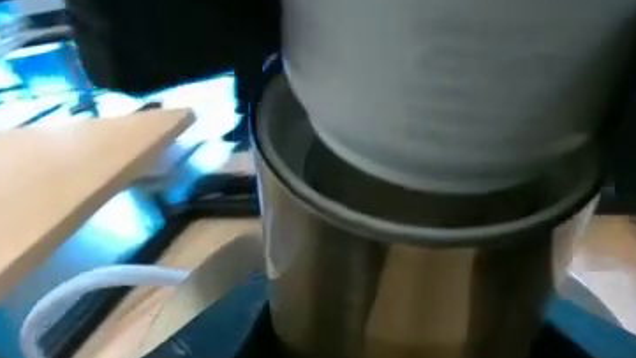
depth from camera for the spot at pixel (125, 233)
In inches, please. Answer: 28.0 in
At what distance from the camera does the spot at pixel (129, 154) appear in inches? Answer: 32.5 in
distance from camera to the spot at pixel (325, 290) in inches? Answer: 2.6 in
